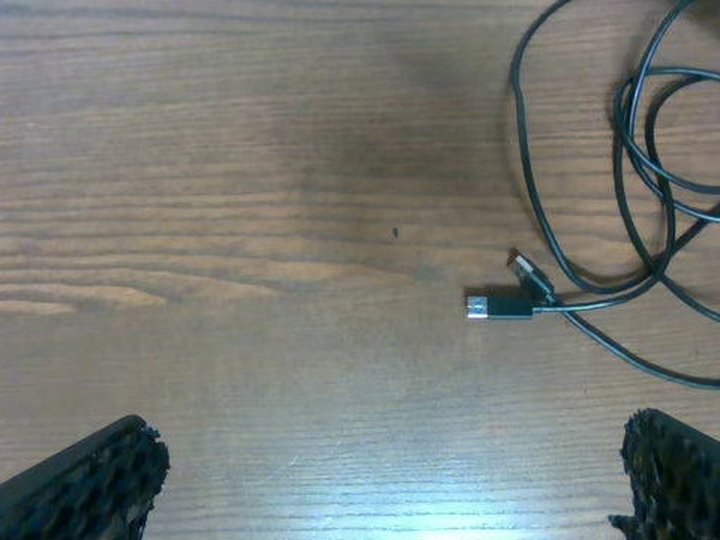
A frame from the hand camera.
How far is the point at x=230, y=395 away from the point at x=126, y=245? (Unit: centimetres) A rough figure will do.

About 12 cm apart.

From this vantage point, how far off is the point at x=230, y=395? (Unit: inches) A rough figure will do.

It's about 12 in away.

